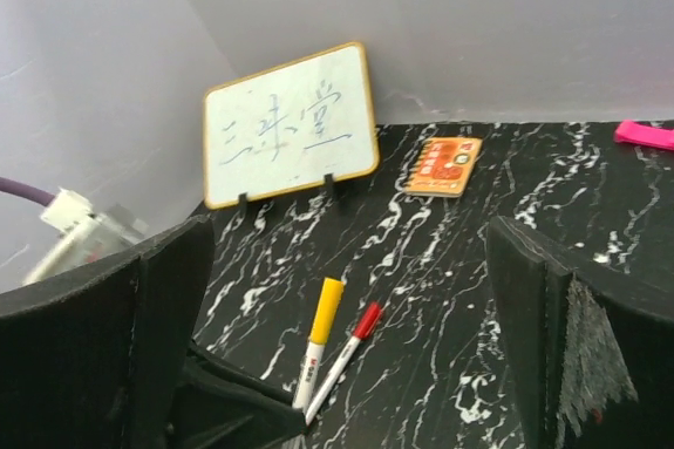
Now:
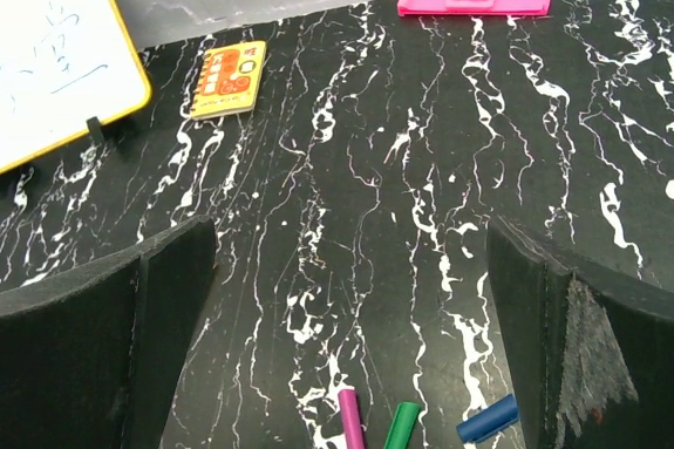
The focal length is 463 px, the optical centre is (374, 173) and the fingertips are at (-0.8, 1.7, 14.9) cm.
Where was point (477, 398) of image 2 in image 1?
out of view
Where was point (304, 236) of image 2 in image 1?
[487, 323]
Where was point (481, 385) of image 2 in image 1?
out of view
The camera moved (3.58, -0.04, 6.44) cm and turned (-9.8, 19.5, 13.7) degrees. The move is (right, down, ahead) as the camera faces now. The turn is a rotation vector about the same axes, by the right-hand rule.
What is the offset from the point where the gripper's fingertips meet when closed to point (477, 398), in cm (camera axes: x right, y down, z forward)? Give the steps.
In image 1: out of view, so can't triangulate
Depth ~ 30.2 cm
Right of the camera = (x - centre x) * depth / focal length = (477 - 374) * 30.2 / 463 = 6.7 cm
Down from the camera = (y - centre y) * depth / focal length = (398 - 173) * 30.2 / 463 = 14.7 cm
Offset = (right, down, depth) - fingertips = (6.7, 14.7, 30.2) - (-0.8, 1.7, 14.9) = (7.5, 13.0, 15.3) cm
Is that point where the fingertips would close? no
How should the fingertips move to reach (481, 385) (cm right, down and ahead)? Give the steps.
In image 1: out of view, so can't triangulate
Depth ~ 30.5 cm
Right of the camera = (x - centre x) * depth / focal length = (481 - 374) * 30.5 / 463 = 7.0 cm
Down from the camera = (y - centre y) * depth / focal length = (385 - 173) * 30.5 / 463 = 14.0 cm
Offset = (right, down, depth) - fingertips = (7.0, 14.0, 30.5) - (-0.8, 1.7, 14.9) = (7.8, 12.3, 15.6) cm
Is that point where the fingertips would close? no
